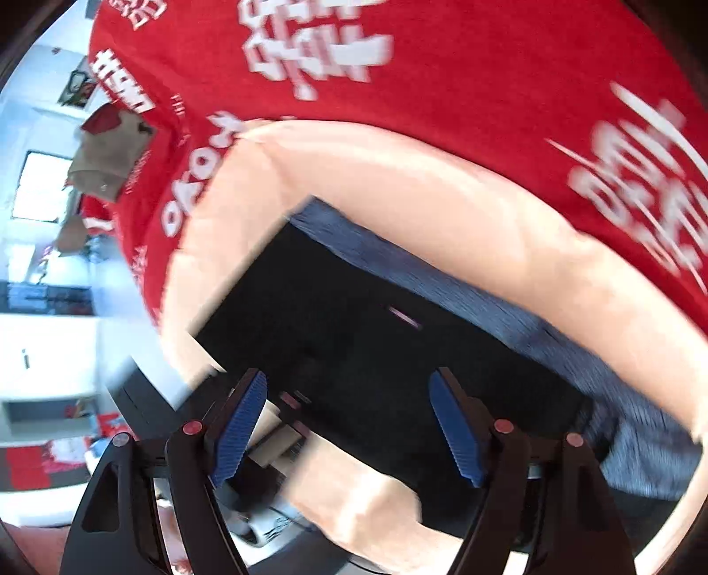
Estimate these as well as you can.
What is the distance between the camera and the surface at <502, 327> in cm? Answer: About 20 cm.
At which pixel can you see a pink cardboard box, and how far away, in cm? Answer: I don't see any pink cardboard box in this image.
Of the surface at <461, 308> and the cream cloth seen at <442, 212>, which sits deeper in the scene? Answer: The cream cloth seen at <442, 212>.
